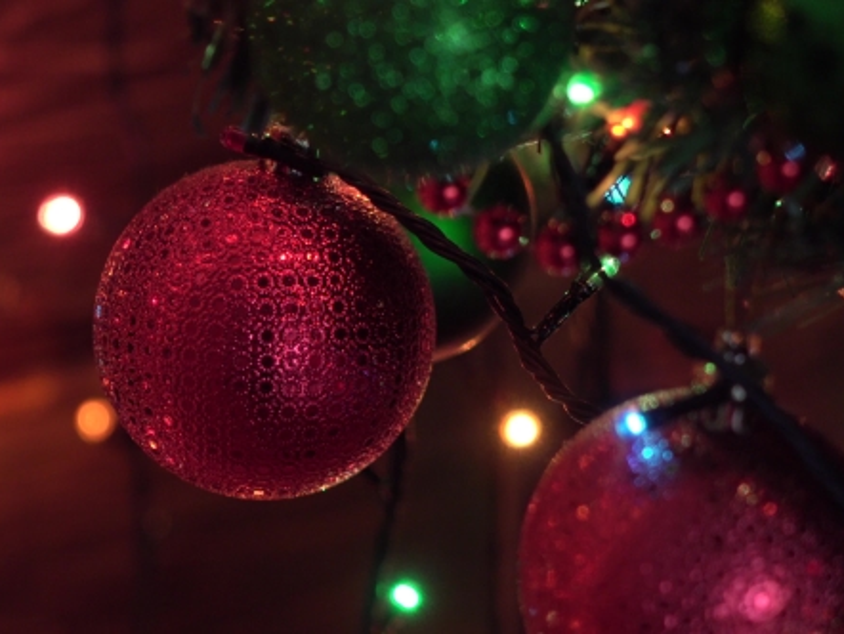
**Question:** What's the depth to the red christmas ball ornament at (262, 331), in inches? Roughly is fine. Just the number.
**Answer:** 9

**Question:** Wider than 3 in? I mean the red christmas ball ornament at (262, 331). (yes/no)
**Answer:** no

